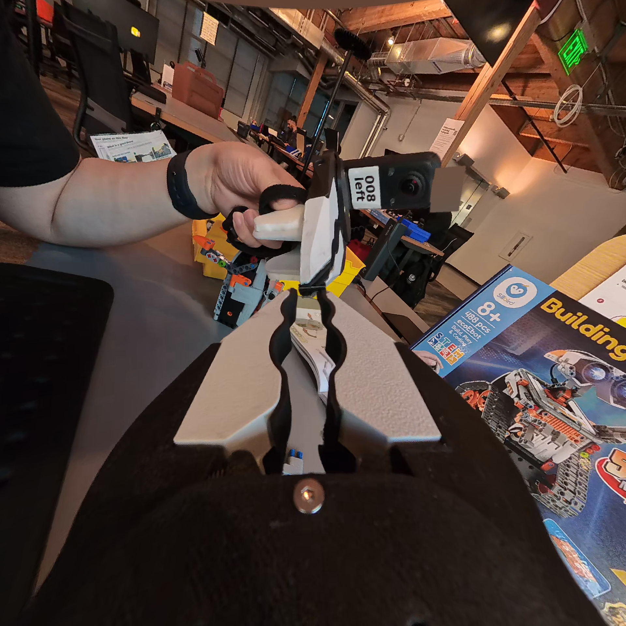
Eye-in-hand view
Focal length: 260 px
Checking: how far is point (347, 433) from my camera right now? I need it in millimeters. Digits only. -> 71
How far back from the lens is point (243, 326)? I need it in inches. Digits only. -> 4.1
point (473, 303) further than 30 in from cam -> no
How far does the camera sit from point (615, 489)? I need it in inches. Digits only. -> 9.4
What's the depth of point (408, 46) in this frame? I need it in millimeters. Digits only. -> 4078
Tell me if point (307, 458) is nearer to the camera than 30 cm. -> yes
